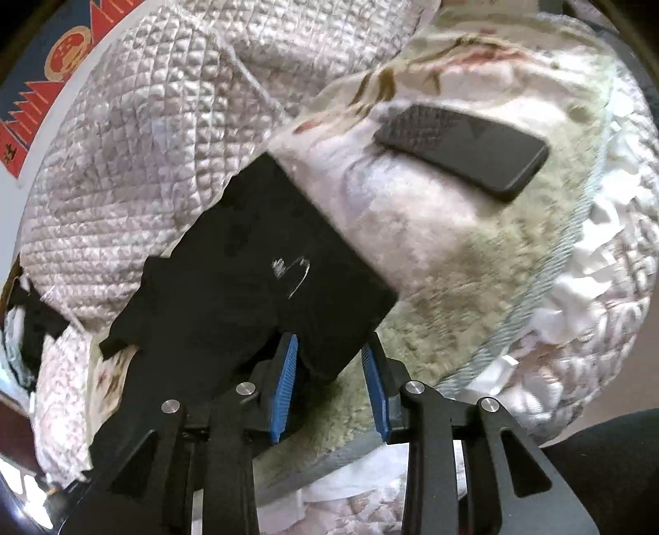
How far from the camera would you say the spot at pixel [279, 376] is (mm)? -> Approx. 81 mm
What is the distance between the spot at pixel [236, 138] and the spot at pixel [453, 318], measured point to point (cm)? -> Approx. 51.2 cm
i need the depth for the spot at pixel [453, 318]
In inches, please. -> Approx. 4.8 in
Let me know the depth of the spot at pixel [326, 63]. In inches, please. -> Approx. 15.2 in
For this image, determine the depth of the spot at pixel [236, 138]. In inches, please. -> Approx. 17.4 in
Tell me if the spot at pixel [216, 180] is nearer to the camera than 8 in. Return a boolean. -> False
